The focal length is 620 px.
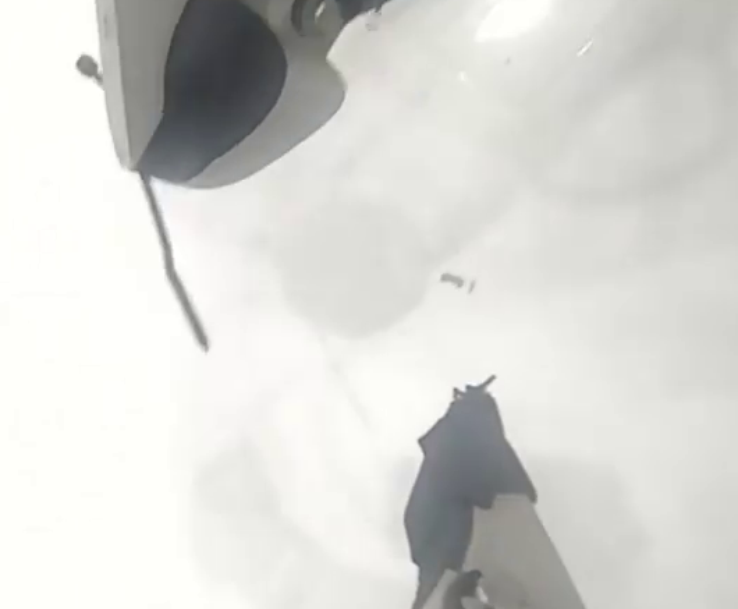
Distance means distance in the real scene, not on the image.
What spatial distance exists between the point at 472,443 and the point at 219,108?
8.1cm

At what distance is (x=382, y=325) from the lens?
26.4 cm

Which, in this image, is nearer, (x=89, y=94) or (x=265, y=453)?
(x=265, y=453)

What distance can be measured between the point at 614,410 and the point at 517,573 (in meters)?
0.161

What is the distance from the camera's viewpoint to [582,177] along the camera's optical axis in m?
0.265

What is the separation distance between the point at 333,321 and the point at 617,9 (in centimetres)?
14.1

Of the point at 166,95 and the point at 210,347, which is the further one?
the point at 210,347

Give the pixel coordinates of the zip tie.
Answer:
(174,276)

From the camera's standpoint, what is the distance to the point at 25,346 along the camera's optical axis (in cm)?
29.1

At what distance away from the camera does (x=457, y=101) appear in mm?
278

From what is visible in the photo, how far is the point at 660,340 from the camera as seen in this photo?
0.250 metres

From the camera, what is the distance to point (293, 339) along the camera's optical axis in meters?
0.269

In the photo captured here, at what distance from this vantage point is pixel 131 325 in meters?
0.283

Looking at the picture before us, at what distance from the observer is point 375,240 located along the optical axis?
27.2 centimetres

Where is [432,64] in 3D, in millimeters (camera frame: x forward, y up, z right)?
(282, 92, 17)

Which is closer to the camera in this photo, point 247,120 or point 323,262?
point 247,120

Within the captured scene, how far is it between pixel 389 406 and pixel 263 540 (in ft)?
0.246

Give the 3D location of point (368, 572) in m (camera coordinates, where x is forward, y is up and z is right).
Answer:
(0.245, -0.103, -0.002)
